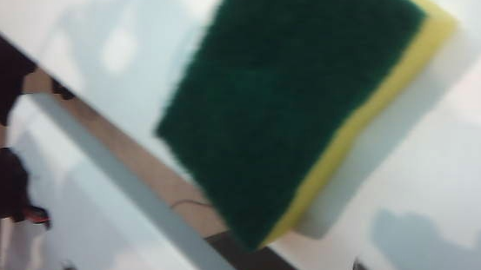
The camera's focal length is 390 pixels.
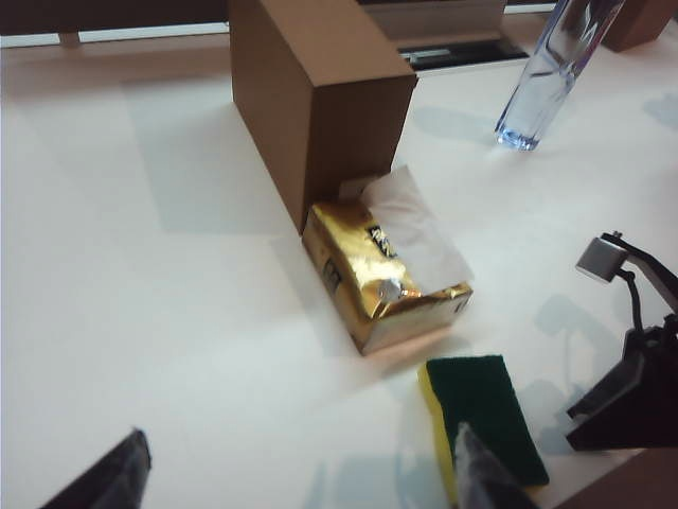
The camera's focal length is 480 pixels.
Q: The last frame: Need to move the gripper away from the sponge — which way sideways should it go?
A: Left.
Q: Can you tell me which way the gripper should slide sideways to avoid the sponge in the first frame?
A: Left.
